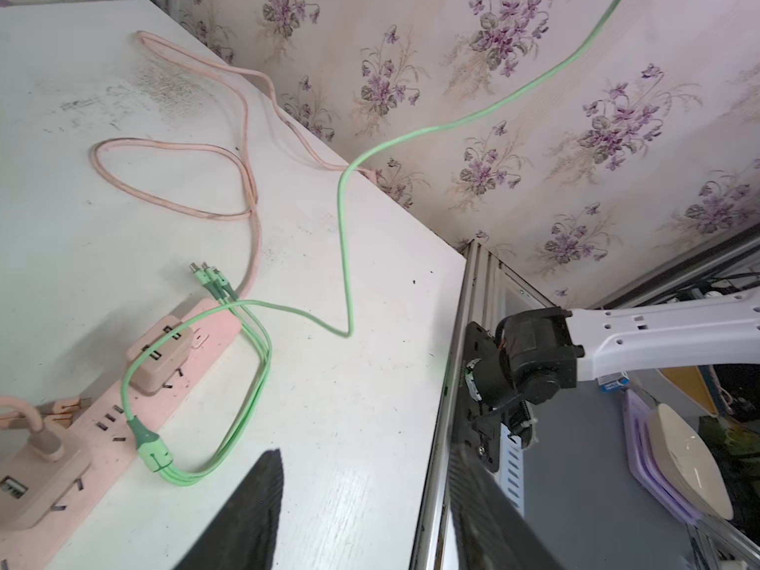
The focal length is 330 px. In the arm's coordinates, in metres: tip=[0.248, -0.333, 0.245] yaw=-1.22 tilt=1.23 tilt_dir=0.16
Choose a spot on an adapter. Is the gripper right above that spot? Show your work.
Adapter: at (33, 479)
Spot straight below the gripper: (222, 537)
Error right in the image ≈ -0.111 m
Error up in the image ≈ 0.014 m
Image right, in the arm's axes = (cos(yaw), sin(yaw)) = (cos(-1.22), sin(-1.22)) = (0.344, -0.939)
Image up, in the arm's axes = (-sin(yaw), cos(yaw)) = (0.939, 0.344)
Move = error right × image right + error up × image up = -0.111 × (0.344, -0.939) + 0.014 × (0.939, 0.344) = (-0.025, 0.109) m
Target = tip + move = (0.248, -0.333) + (-0.025, 0.109) = (0.223, -0.224) m
Length of the move = √((-0.025)² + 0.109²) = 0.112 m
Lined up (within 0.02 m)? 0.112 ≥ 0.02, so no
